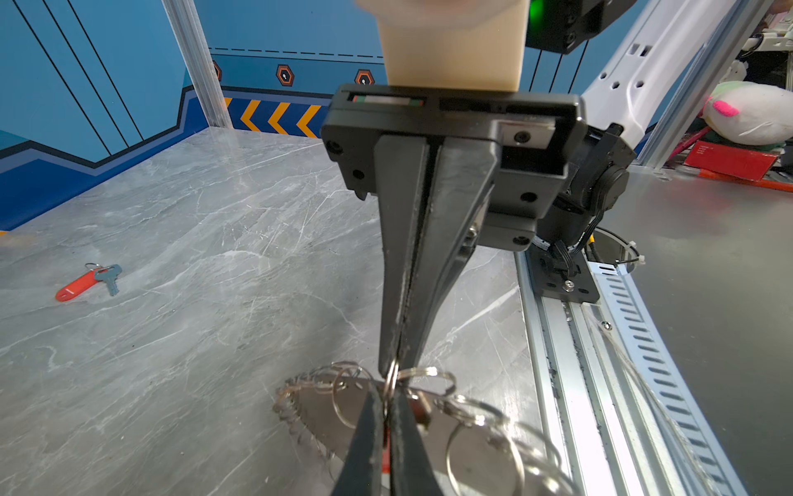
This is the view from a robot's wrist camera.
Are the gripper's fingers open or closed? The gripper's fingers look closed.
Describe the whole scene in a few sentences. A robot gripper with long grey fingers hangs over a grey marbled tabletop, with thin metal loops and a flat greyish shape near its fingertips. A key with a red-orange tag lies on the left, and blue panels with yellow chevrons stand at the back. Metal rails run along the right side, with a white plush-looking object and a red box further off.
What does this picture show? It shows a robotic gripper above a grey marbled work surface, with blue panels behind it and metal rails beside it.
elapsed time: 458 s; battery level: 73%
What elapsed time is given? 458 s
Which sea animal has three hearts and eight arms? An octopus
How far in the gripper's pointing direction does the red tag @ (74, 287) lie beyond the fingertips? Approximately 20.7 centimeters.
